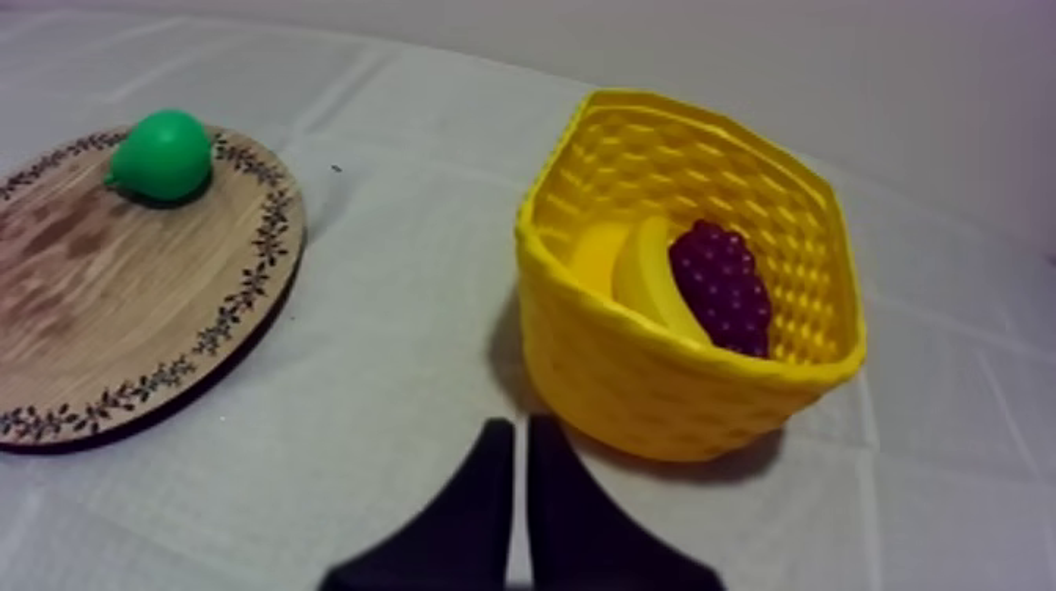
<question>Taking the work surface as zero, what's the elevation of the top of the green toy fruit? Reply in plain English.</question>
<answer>It reaches 0.053 m.</answer>
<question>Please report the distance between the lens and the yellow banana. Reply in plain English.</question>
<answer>Looks like 0.360 m.</answer>
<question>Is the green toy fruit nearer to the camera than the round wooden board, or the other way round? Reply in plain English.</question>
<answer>Looks like the round wooden board.</answer>
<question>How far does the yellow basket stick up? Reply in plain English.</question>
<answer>Its top is 0.102 m up.</answer>
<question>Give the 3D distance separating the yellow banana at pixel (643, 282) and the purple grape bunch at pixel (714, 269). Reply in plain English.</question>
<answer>I'd say 0.048 m.</answer>
